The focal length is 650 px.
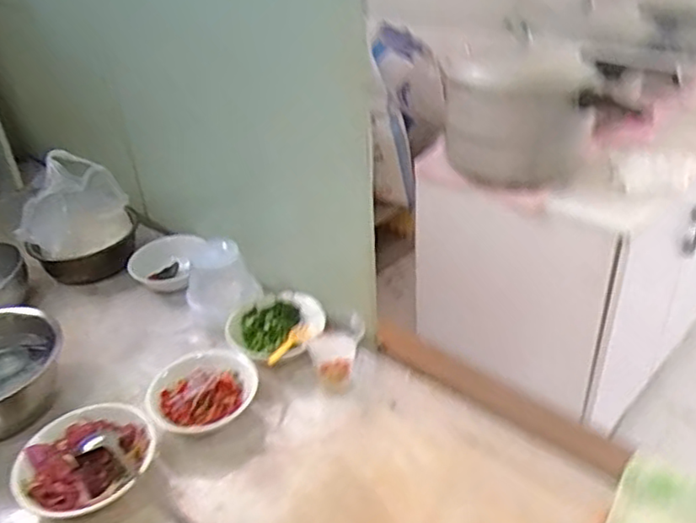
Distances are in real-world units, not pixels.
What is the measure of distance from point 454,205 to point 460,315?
24.2cm

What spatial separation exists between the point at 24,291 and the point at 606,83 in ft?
3.655

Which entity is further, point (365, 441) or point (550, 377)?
point (550, 377)

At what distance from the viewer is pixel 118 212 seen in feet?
4.042

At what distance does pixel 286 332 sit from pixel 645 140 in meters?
0.976

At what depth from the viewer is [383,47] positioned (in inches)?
76.63

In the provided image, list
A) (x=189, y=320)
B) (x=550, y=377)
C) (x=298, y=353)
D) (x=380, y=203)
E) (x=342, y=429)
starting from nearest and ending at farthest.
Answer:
(x=342, y=429) → (x=298, y=353) → (x=189, y=320) → (x=550, y=377) → (x=380, y=203)

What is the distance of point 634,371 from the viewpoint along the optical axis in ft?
4.978

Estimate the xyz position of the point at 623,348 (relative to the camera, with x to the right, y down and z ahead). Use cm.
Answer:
(61.9, 19.6, 144.7)

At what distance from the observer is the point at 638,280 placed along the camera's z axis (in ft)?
4.431

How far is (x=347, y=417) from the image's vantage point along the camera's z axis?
0.852 m

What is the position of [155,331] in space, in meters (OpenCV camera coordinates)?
(-0.307, 0.112, 1.028)

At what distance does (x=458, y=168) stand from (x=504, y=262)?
0.216 metres

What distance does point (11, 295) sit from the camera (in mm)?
1125

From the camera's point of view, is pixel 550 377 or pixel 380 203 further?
pixel 380 203

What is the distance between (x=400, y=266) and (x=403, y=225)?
14.3cm

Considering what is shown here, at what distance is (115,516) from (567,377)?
89.8cm

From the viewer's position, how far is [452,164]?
134.9cm

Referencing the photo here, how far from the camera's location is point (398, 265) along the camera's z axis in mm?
2180

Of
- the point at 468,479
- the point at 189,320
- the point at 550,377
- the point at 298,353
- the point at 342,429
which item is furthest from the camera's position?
the point at 550,377

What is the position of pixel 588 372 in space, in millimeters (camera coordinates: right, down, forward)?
(472, 218, 1268)

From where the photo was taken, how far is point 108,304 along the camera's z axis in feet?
3.654

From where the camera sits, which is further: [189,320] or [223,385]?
[189,320]
